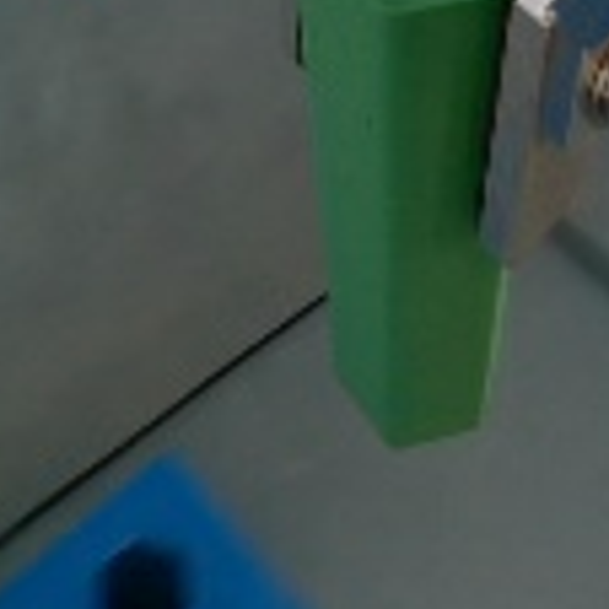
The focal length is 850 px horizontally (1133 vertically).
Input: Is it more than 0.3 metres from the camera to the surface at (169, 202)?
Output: Yes
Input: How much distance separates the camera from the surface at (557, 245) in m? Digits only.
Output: 0.64
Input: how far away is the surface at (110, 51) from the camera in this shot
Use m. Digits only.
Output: 0.49
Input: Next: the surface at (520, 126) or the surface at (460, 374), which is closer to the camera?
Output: surface at (520, 126)
